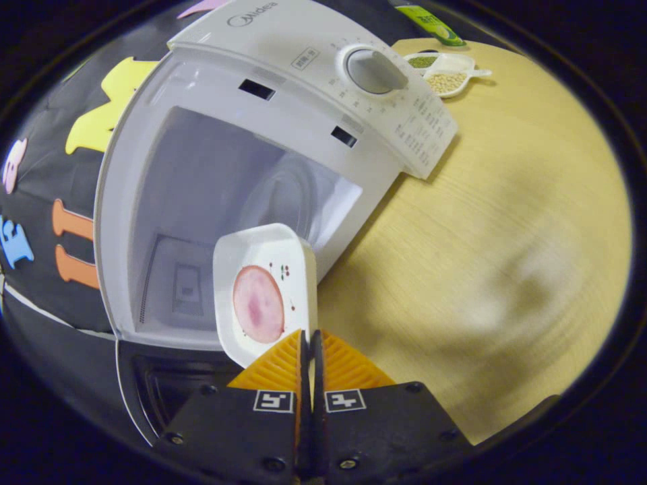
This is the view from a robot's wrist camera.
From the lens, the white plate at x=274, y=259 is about 18.2 cm away.
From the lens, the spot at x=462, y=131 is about 18.3 cm away.
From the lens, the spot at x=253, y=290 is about 19.3 cm away.
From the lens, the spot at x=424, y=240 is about 20.5 cm away.
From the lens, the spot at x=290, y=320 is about 16.3 cm away.
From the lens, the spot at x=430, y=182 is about 21.3 cm away.
